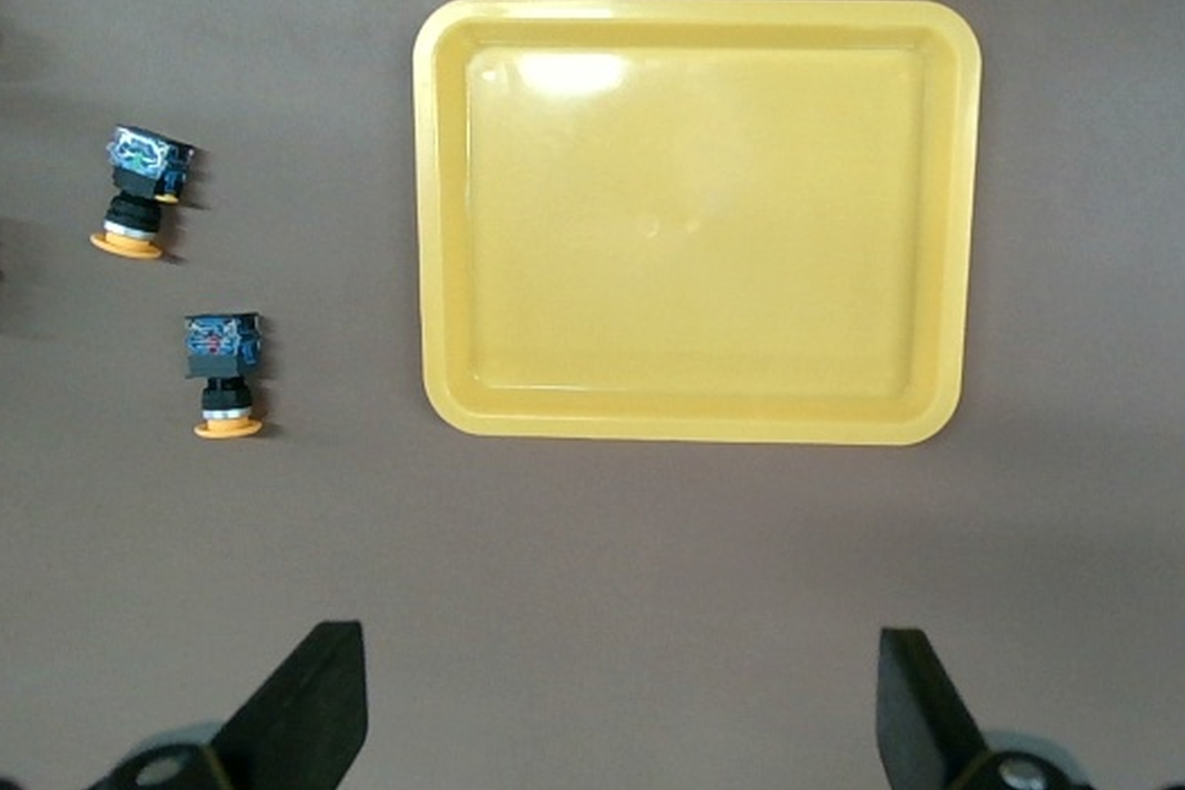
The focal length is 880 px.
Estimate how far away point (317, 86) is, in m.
0.55
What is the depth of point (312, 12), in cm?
54.3
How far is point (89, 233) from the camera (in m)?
0.57
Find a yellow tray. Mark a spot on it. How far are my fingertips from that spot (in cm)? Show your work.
Where the fingertips would meet: at (629, 646), depth ≈ 16.4 cm
Yellow tray: at (691, 427), depth ≈ 54.8 cm
Forward = object depth - fingertip depth = 54.8 - 16.4 = 38.4 cm
Right of the fingertips ≈ 1.4 cm
Down from the fingertips ≈ 0.2 cm
Total distance = √(forward² + right² + down²) = √(38.4² + 1.4² + 0.2²) = 38.4 cm
